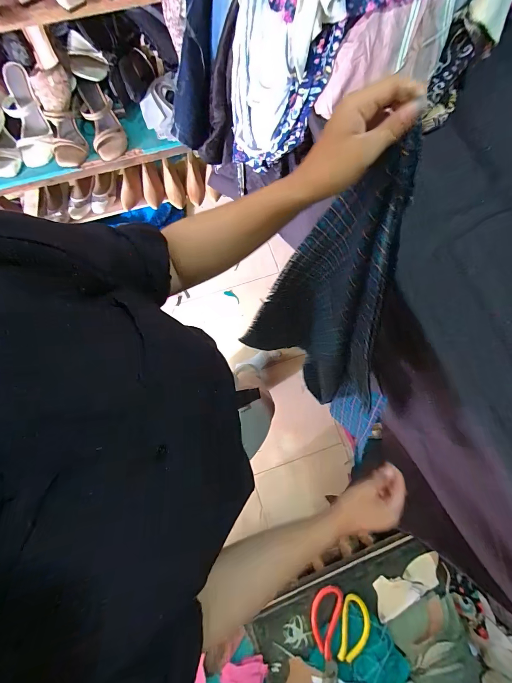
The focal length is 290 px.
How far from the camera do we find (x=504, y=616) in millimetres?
595

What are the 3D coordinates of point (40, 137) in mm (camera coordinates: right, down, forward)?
(-571, -546, 764)

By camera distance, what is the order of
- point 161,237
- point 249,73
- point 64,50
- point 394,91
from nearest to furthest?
point 394,91 < point 161,237 < point 249,73 < point 64,50

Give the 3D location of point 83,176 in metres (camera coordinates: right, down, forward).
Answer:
(-0.494, -0.477, 0.827)

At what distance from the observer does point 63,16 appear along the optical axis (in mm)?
582

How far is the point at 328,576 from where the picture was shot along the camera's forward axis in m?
0.64

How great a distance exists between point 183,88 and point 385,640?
1.13 metres

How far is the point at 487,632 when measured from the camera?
0.58 meters

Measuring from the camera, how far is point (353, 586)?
62.0 centimetres

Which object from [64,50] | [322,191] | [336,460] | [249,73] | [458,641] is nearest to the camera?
[322,191]

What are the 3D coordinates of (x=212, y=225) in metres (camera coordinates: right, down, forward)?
(-0.050, -0.136, 0.335)

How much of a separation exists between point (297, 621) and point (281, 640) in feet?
0.14

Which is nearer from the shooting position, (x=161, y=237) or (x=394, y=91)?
(x=394, y=91)

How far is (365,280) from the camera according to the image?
1.208 feet

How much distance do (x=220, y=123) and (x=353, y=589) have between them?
3.243 feet

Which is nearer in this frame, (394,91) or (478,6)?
(394,91)

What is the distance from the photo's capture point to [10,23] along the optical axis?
1.916 feet

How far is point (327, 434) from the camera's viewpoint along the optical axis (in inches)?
49.96

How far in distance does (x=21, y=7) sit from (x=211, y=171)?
1.735 ft

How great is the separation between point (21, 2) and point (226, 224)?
76.5 cm

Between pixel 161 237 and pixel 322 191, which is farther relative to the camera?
pixel 161 237

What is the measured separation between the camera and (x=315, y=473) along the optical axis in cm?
121.0

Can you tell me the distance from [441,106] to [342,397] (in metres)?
0.55
